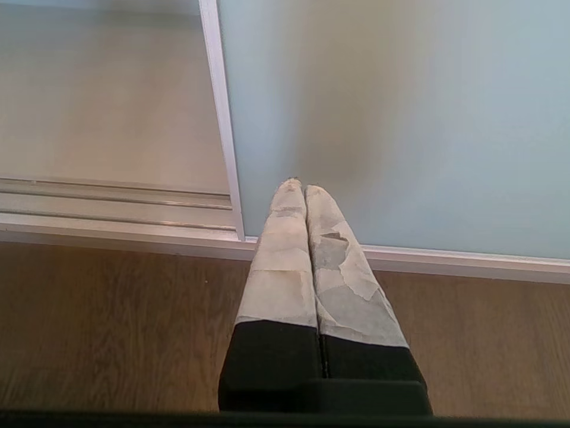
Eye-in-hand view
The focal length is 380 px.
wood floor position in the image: (63, 321)
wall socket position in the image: can't see any wall socket
